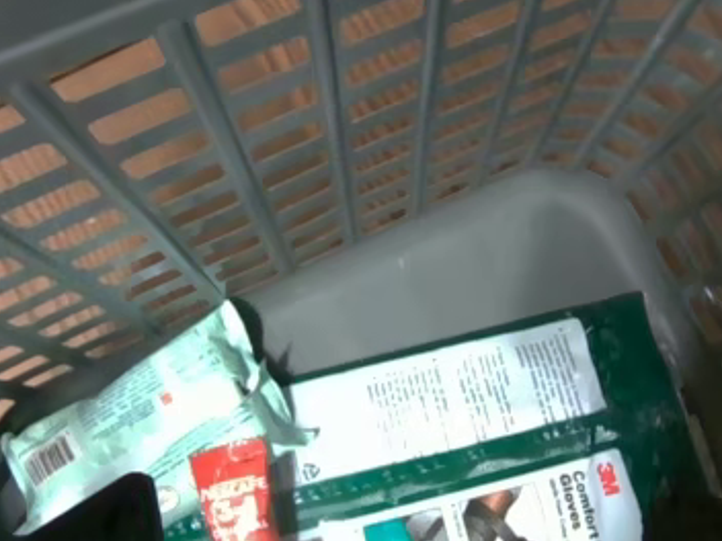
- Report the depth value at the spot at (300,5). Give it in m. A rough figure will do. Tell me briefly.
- About 0.17m.
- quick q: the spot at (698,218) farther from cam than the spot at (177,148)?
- Yep
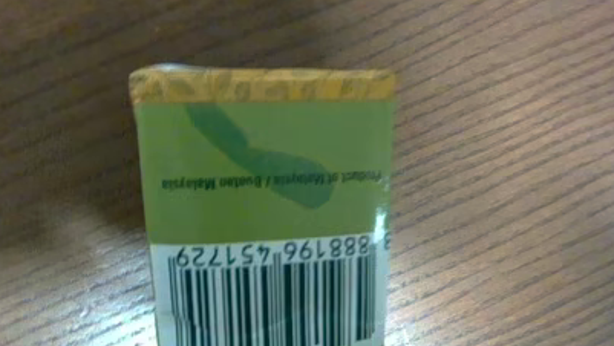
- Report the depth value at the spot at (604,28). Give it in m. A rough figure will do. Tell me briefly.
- About 0.15m.
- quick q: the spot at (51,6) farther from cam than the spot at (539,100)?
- Nope
